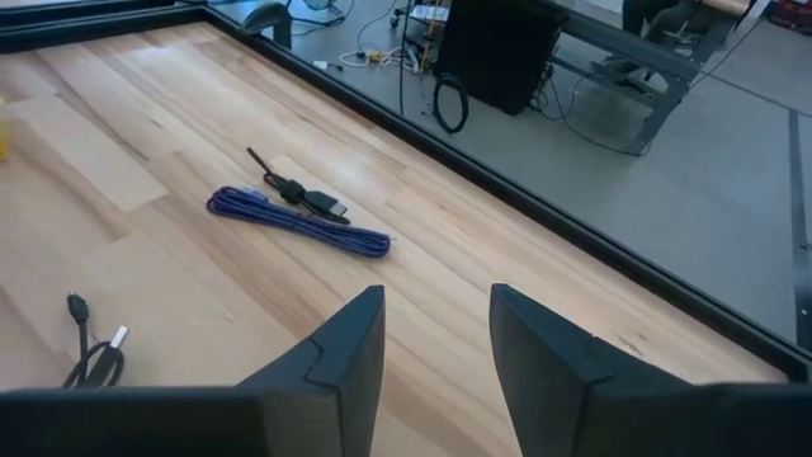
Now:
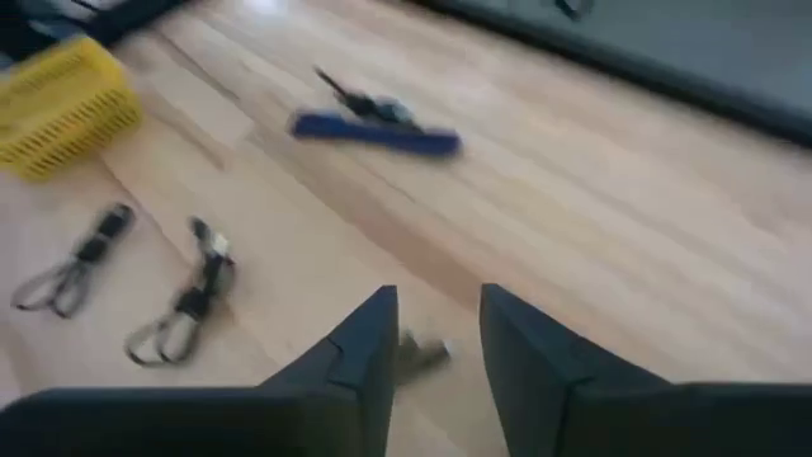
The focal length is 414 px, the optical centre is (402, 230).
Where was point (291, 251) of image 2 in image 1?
[199, 344]
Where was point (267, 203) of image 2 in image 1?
[172, 283]
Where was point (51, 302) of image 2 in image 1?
out of view
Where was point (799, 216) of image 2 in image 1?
[649, 339]
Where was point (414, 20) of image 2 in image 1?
[342, 118]
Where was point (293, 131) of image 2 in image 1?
[212, 207]
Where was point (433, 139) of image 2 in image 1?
[363, 237]
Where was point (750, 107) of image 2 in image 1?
[611, 247]
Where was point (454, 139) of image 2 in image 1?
[384, 239]
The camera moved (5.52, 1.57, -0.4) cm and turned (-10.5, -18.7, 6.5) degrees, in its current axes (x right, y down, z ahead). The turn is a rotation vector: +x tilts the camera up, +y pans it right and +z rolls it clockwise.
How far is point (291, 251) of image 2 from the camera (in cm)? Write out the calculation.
In image 1: (199, 344)
Lens distortion: small
Without the rotation = (199, 344) rotated by (10.5, 18.7, -6.5) degrees = (360, 271)
Shift in x = 360 - 291 = 69 px
Pixels from centre = 360 - 402 = -42 px
Depth = (focal length · move right - pixels from centre · move ahead) / shift = (414 · 5.52 - (-42) · (-0.4)) / 69 = (2285.28 - 16.8) / 69 = 2268.48 / 69 = 32.9 cm
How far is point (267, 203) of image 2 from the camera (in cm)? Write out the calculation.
In image 1: (172, 283)
Lens distortion: small
Without the rotation = (172, 283) rotated by (10.5, 18.7, -6.5) degrees = (330, 220)
Shift in x = 330 - 267 = 63 px
Pixels from centre = 330 - 402 = -72 px
Depth = (focal length · move right - pixels from centre · move ahead) / shift = (414 · 5.52 - (-72) · (-0.4)) / 63 = (2285.28 - 28.8) / 63 = 2256.48 / 63 = 35.8 cm
